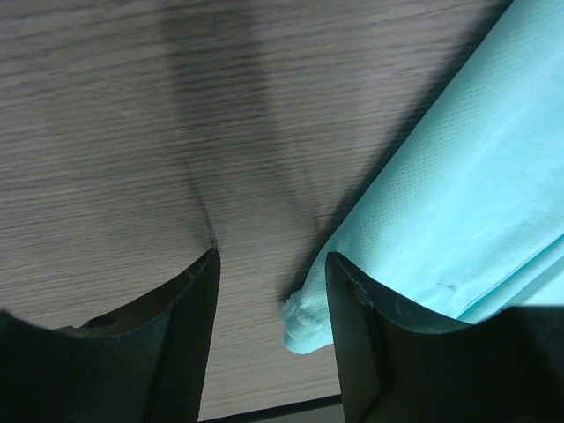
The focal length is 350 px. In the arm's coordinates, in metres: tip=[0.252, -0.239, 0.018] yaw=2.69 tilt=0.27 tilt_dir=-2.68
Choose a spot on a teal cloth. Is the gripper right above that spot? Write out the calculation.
Teal cloth: at (456, 226)
Where the gripper would land: (273, 247)
Gap right in the image ≈ 0.083 m
Gap up in the image ≈ 0.006 m
Image right, in the arm's axes = (cos(yaw), sin(yaw)) = (cos(2.69), sin(2.69)) = (-0.900, 0.436)
Image up, in the arm's axes = (-sin(yaw), cos(yaw)) = (-0.436, -0.900)
Move = gap right × image right + gap up × image up = 0.083 × (-0.900, 0.436) + 0.006 × (-0.436, -0.900) = (-0.077, 0.031) m
Target = tip + move = (0.252, -0.239) + (-0.077, 0.031) = (0.175, -0.208) m
Distance to move = √((-0.077)² + 0.031²) = 0.083 m
Lined up (within 0.02 m)? 0.083 ≥ 0.02, so no
